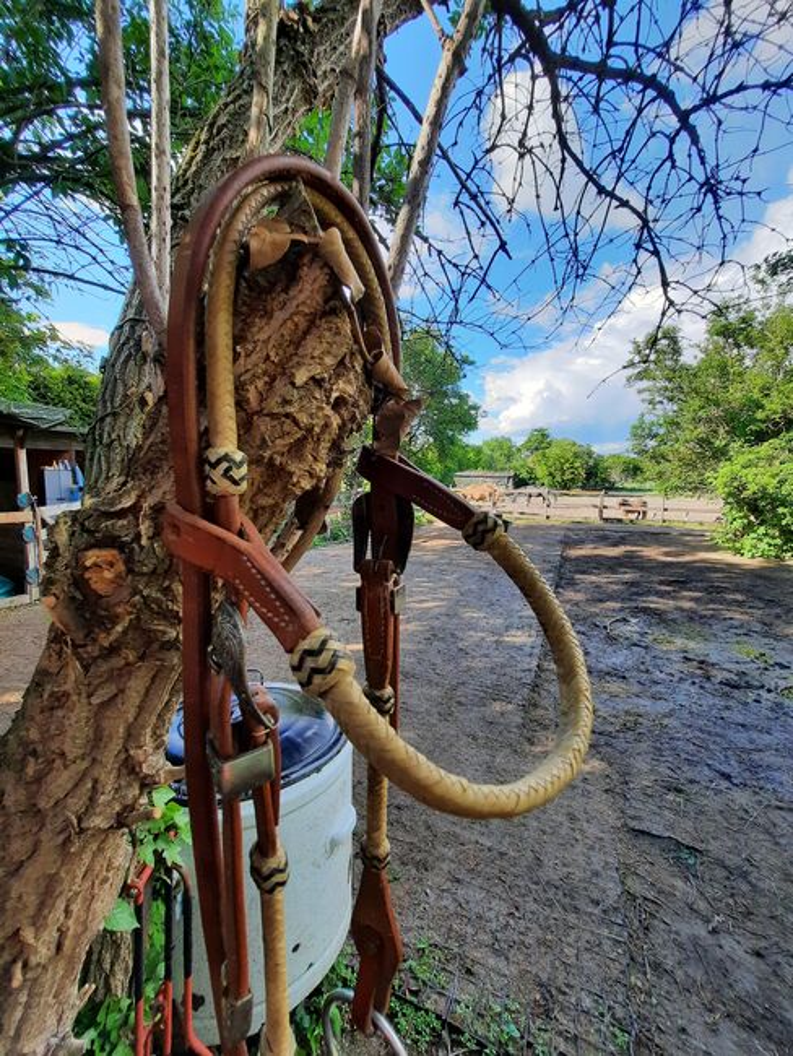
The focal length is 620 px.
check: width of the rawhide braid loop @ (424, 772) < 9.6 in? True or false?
True.

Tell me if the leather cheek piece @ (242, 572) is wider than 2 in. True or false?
False.

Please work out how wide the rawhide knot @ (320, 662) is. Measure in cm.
Approx. 2.9 cm.

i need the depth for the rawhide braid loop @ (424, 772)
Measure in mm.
Approx. 312 mm.

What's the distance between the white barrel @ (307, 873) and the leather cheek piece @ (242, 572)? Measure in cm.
Approx. 72.4 cm.

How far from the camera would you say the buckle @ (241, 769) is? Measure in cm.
Approx. 36.0 cm.

